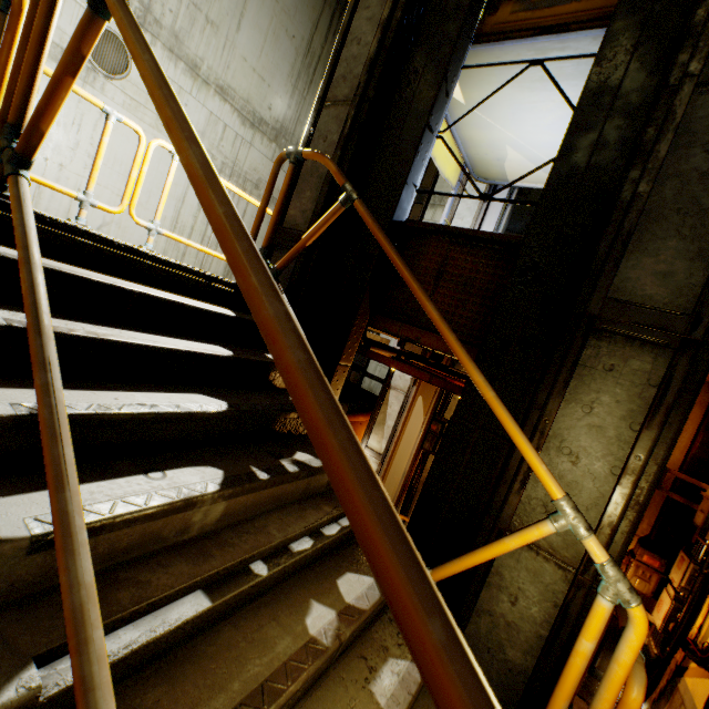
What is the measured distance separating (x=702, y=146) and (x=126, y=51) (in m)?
9.25

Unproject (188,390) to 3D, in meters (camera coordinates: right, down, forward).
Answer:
(-1.04, 0.23, 2.22)

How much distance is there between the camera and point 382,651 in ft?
6.70

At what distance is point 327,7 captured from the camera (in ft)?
32.6

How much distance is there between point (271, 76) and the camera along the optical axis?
935 cm

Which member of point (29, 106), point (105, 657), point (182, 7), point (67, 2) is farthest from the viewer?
point (182, 7)

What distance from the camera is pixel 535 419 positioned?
2.38m

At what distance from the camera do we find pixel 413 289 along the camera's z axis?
2.45 meters

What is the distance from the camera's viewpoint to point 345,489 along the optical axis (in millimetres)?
598

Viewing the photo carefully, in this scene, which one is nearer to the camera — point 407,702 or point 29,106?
point 407,702

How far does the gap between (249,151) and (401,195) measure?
792cm

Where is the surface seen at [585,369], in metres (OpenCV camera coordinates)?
(1.47, 0.10, 2.26)

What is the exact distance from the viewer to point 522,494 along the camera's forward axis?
7.61 feet

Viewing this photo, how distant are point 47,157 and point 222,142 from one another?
3745mm

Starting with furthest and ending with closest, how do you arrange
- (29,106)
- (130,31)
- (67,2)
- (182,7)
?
(182,7), (67,2), (29,106), (130,31)

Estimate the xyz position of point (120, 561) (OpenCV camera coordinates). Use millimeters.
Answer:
(-944, 833, 1429)

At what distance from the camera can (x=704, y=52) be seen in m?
2.09

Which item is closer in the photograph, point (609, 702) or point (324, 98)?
point (609, 702)

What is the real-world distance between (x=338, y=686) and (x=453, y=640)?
1.78 metres

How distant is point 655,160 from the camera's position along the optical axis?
2152mm

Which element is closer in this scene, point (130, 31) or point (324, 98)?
point (130, 31)

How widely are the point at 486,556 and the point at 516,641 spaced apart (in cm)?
79

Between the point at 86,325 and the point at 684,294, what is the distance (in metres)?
3.37
